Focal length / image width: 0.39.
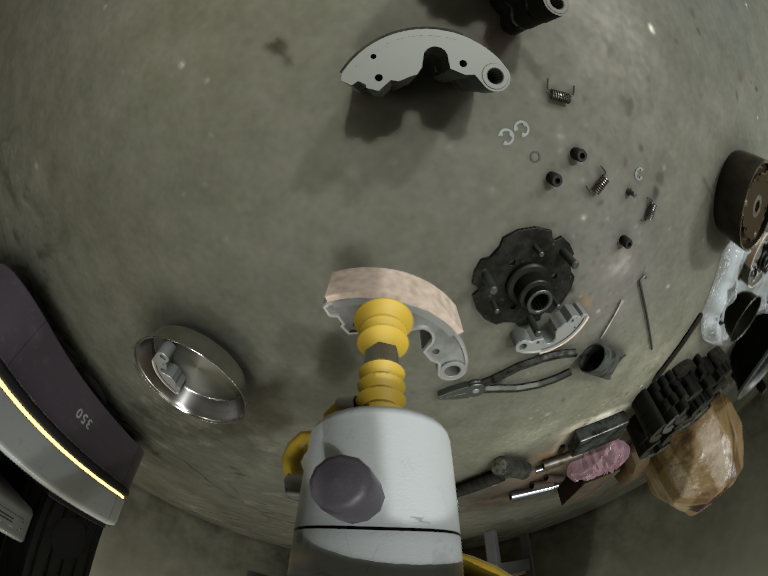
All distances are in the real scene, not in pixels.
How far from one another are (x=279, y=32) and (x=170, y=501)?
193.1 centimetres

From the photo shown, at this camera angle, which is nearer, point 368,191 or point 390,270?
point 390,270

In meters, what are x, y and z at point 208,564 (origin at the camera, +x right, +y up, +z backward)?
(-1.034, -1.629, -0.994)

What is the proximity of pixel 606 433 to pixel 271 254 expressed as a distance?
56.4cm

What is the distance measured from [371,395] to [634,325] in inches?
14.03

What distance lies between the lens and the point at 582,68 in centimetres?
13.9

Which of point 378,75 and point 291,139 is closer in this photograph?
point 378,75

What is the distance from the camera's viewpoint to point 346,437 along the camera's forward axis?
0.201ft

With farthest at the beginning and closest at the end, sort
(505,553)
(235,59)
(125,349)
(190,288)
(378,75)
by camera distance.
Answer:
(505,553), (125,349), (190,288), (235,59), (378,75)

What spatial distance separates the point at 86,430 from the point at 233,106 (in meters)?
0.595

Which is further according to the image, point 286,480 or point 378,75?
point 378,75

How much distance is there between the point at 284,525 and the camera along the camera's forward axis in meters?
0.864

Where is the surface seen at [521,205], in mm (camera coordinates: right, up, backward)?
(103, 62, -202)

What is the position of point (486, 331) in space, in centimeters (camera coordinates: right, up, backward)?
(9.7, -4.1, -27.1)

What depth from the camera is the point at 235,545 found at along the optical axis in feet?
3.994

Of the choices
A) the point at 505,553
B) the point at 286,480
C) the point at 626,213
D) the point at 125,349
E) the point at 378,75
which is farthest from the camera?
the point at 505,553

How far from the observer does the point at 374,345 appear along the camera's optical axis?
0.105 m

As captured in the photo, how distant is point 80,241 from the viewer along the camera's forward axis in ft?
0.707

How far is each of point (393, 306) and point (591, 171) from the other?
7.77 inches

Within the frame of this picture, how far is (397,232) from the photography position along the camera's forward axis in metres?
0.218

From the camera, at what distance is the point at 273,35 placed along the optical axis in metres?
0.137

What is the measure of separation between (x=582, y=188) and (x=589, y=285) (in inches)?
3.91

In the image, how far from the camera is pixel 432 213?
209 mm
